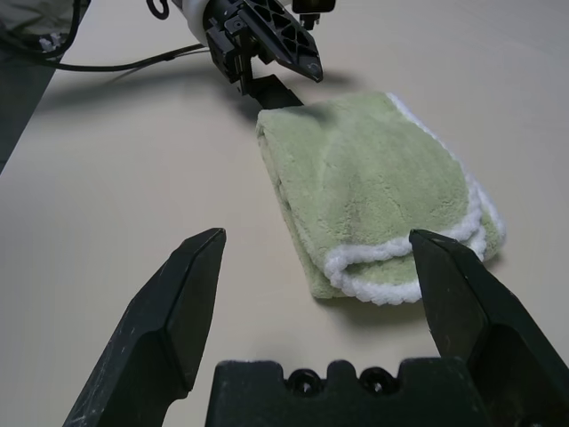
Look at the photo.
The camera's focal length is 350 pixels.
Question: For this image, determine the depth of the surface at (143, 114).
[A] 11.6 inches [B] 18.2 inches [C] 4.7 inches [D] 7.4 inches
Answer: A

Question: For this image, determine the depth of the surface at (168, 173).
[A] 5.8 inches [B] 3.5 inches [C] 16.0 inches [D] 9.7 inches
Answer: D

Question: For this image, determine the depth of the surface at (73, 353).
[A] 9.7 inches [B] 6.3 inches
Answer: B

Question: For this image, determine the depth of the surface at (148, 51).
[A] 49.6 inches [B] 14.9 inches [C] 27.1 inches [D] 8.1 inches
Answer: B

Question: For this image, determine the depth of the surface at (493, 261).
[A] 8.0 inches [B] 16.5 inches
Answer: A

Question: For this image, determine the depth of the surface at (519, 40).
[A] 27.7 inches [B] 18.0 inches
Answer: B

